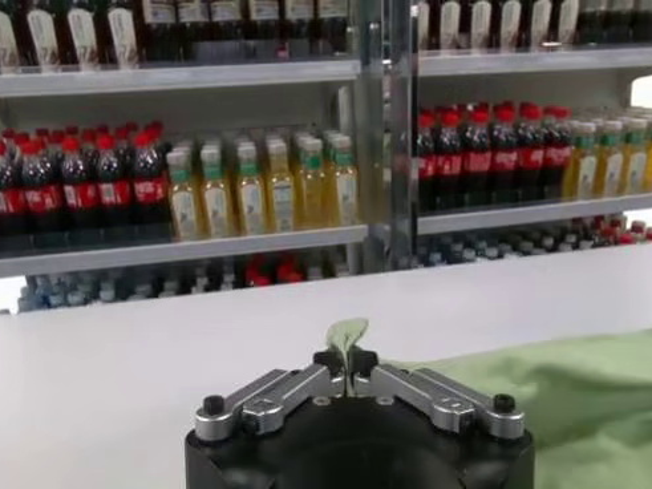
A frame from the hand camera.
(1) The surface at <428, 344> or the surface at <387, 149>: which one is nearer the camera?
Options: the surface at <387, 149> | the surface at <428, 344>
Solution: the surface at <428, 344>
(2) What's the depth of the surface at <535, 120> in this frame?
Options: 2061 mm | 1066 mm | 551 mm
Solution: 1066 mm
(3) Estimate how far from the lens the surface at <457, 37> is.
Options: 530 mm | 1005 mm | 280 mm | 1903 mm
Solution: 1005 mm
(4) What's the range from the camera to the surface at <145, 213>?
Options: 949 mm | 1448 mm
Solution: 949 mm
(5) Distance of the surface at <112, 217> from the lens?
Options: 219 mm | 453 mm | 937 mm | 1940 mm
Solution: 937 mm
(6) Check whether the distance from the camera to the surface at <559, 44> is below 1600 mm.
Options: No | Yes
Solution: Yes
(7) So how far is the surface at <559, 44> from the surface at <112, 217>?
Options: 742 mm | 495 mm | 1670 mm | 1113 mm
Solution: 1113 mm
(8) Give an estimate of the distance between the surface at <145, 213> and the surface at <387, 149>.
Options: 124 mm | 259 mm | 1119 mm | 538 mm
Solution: 538 mm
